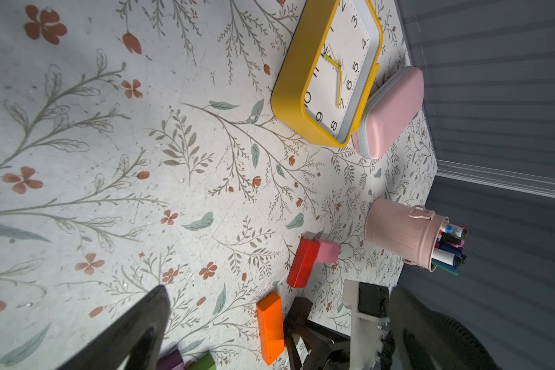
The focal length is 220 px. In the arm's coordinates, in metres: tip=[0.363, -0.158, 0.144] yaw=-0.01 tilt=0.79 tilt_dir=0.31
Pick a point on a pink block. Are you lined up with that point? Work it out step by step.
Pink block: at (330, 248)
Going straight down, the gripper lands at: (175, 210)
Error right in the image ≈ 0.201 m
Error up in the image ≈ -0.110 m
Image right, in the arm's axes = (cos(yaw), sin(yaw)) = (cos(-0.01), sin(-0.01)) = (1.000, -0.010)
Image up, in the arm's axes = (-sin(yaw), cos(yaw)) = (0.010, 1.000)
Move = error right × image right + error up × image up = 0.201 × (1.000, -0.010) + (-0.110) × (0.010, 1.000) = (0.200, -0.112) m
Target = tip + move = (0.363, -0.158) + (0.200, -0.112) = (0.563, -0.270) m
Length of the move = √(0.200² + (-0.112)²) = 0.229 m
Lined up (within 0.02 m)? 0.229 ≥ 0.02, so no
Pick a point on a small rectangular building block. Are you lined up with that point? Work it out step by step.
Small rectangular building block: at (306, 256)
Going straight down, the gripper lands at: (175, 210)
Error right in the image ≈ 0.148 m
Error up in the image ≈ -0.101 m
Image right, in the arm's axes = (cos(yaw), sin(yaw)) = (cos(-0.01), sin(-0.01)) = (1.000, -0.010)
Image up, in the arm's axes = (-sin(yaw), cos(yaw)) = (0.010, 1.000)
Move = error right × image right + error up × image up = 0.148 × (1.000, -0.010) + (-0.101) × (0.010, 1.000) = (0.147, -0.102) m
Target = tip + move = (0.363, -0.158) + (0.147, -0.102) = (0.510, -0.260) m
Length of the move = √(0.147² + (-0.102)²) = 0.179 m
Lined up (within 0.02 m)? 0.179 ≥ 0.02, so no
